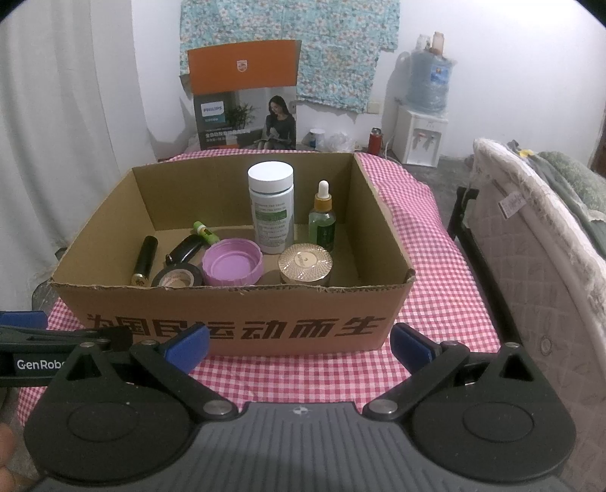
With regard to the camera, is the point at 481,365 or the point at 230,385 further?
the point at 230,385

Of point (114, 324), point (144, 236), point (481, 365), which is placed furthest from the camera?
point (144, 236)

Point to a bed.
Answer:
(548, 242)

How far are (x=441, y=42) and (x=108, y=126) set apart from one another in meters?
1.837

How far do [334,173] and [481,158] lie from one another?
1.660 feet

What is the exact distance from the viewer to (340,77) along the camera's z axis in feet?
4.756

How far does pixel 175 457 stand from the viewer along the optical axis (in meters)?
0.039

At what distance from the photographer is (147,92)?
1088 mm

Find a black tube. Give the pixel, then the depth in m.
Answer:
(145, 259), 0.333 m

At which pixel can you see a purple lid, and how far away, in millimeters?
(232, 267), 342 millimeters

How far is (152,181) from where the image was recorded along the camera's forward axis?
35.6 cm

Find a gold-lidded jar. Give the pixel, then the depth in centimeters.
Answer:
(305, 262), 30.3 centimeters

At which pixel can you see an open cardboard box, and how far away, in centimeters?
[235, 322], 21.9 centimeters

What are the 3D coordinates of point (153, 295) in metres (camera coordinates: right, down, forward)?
(-0.110, 0.027, 0.193)

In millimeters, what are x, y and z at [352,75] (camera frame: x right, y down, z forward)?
(318, -1112, 1438)

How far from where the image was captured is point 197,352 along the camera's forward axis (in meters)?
0.109

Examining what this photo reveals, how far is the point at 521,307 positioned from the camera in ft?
1.549

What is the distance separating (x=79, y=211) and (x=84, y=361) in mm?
1382

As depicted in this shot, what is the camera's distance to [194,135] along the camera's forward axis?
1644 millimetres

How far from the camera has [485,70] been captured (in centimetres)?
123.4

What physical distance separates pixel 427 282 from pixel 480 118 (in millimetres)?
1857

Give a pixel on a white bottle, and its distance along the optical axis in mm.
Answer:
(271, 206), 320 mm

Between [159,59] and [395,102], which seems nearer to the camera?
[159,59]
